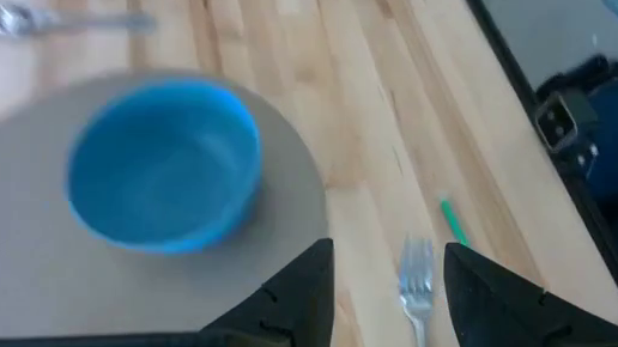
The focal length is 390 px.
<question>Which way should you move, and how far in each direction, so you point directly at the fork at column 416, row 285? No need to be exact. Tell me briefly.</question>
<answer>Adjust 4 cm right and 14 cm down.</answer>
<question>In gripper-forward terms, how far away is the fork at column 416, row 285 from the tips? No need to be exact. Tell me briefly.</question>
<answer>Roughly 19 cm.</answer>
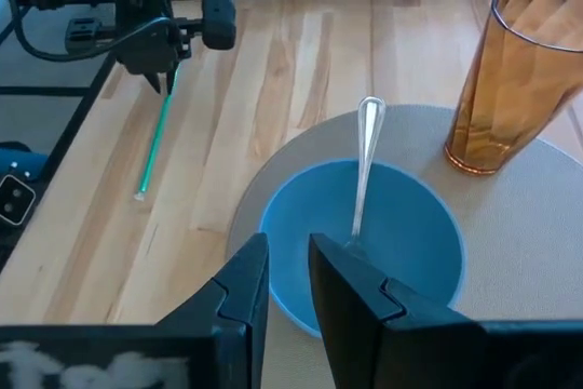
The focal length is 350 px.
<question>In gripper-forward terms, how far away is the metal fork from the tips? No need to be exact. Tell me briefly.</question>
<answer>Roughly 19 cm.</answer>
